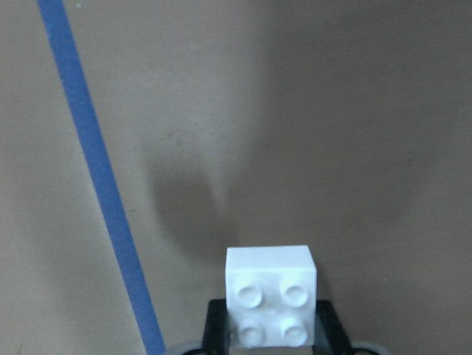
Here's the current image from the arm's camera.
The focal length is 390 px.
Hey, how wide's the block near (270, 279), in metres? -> 0.032 metres
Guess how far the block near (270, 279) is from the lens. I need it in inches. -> 5.6 inches
